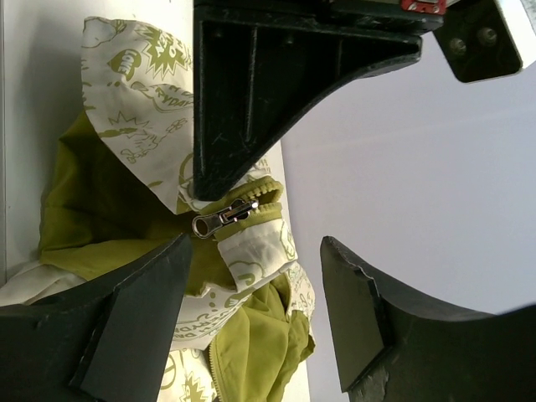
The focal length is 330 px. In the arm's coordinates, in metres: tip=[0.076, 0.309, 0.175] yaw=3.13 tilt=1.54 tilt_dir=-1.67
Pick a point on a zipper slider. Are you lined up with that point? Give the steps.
Zipper slider: at (205, 225)
Spot straight below the gripper: (18, 281)
Offset right in the picture ~ 0.004 m
Offset up in the picture ~ 0.017 m
Picture right, in the arm's axes = (cos(yaw), sin(yaw)) = (cos(3.13), sin(3.13)) = (-1.000, 0.012)
Picture up, in the arm's axes = (-sin(yaw), cos(yaw)) = (-0.012, -1.000)
Move = offset right * picture right + offset up * picture up = 0.004 * (-1.000, 0.012) + 0.017 * (-0.012, -1.000) = (-0.004, -0.017) m
Target = tip + move = (0.076, 0.309) + (-0.004, -0.017) = (0.072, 0.292) m
Distance to move = sqrt((-0.004)**2 + (-0.017)**2) = 0.017 m
Lined up (within 0.02 m)? 0.017 < 0.02, so yes
